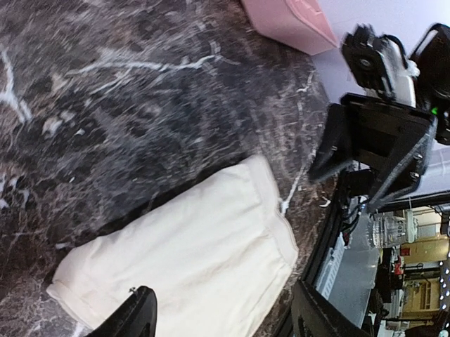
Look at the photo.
fingertip plane to the cloth at 214,252	102 millimetres
the cloth at 214,252 offset left or right	7 millimetres to the left
